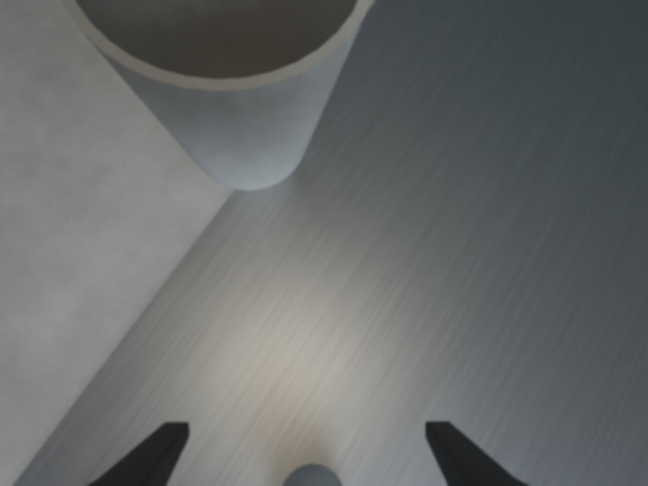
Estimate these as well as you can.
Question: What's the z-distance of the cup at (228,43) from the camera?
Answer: 0.202 m.

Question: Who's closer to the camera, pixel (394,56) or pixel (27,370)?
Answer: Pixel (27,370).

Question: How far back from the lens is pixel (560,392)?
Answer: 0.216 m.

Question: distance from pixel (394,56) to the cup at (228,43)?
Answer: 0.089 m.

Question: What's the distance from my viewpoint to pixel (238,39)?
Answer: 0.201 m.

